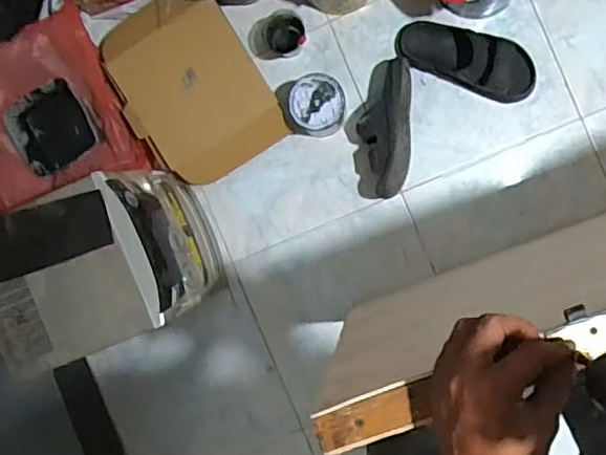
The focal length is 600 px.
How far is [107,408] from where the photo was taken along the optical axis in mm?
1360

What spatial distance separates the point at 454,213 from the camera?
4.158 feet

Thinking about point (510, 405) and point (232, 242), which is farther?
point (232, 242)

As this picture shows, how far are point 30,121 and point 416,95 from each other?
825mm

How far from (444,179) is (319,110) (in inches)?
12.19

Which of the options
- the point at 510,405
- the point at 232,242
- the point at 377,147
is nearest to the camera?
the point at 510,405

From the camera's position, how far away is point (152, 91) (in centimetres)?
121.7

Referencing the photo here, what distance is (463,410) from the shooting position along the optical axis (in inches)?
16.57

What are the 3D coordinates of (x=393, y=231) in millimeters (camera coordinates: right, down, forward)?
(196, 8, 1294)

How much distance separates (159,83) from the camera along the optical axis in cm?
122.0

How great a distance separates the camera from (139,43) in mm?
1194

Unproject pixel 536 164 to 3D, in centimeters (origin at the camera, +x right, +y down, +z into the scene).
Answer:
(49.0, -13.3, 125.9)

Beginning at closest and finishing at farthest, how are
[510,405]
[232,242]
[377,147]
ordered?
[510,405] < [377,147] < [232,242]

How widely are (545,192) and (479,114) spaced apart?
0.699ft

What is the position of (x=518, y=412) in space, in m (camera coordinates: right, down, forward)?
(0.150, 0.129, 0.416)

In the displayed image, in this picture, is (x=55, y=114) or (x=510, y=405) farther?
(x=55, y=114)

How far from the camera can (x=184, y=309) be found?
3.485 feet

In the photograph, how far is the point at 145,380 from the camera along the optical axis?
135.2 cm

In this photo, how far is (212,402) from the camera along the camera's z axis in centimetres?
135.1

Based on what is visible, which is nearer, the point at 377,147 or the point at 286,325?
the point at 377,147

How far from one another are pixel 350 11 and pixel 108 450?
1.11 m

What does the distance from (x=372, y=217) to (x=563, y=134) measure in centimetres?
43.2

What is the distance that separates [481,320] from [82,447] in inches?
42.07
